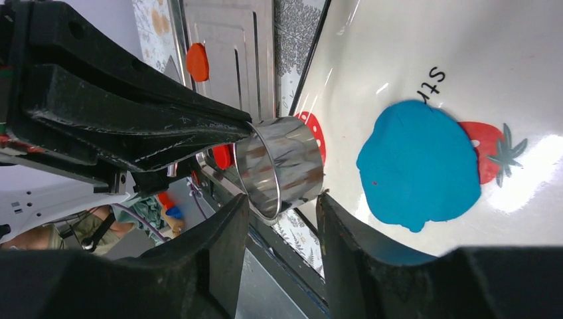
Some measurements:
Which way is the strawberry-print tray at (464,56), left or right of the gripper jaws? Tell me briefly.

For the strawberry-print tray at (464,56), it's right.

Looking at the image, how far left or right of the fingertips is the blue dough at (417,157)? Tell me briefly.

Looks like 0.109 m right.

Robot, how far forward along the tool axis is the blue dough at (417,157) from your fingertips? Tell me briefly.

That'd be 0.070 m.

camera to the strawberry-print tray at (464,56) distance pls
Tell me briefly.

I'd estimate 0.183 m.

